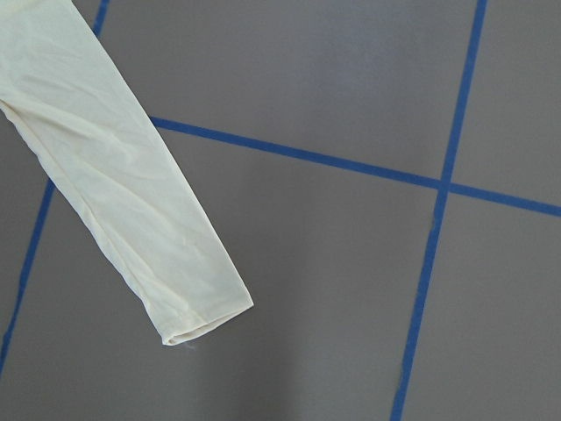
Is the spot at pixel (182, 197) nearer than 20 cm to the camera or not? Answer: no
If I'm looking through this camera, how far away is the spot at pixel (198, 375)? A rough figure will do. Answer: Looks like 40 cm.
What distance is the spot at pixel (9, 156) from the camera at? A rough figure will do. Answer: About 44 cm.
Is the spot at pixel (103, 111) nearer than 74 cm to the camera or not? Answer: yes
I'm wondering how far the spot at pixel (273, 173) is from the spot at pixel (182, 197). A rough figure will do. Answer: Straight line: 10 cm.
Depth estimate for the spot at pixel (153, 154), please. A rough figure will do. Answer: About 43 cm from the camera.
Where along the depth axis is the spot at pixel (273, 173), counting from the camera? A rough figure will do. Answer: 42 cm.
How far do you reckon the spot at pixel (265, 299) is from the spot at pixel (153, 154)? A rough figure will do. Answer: approx 19 cm
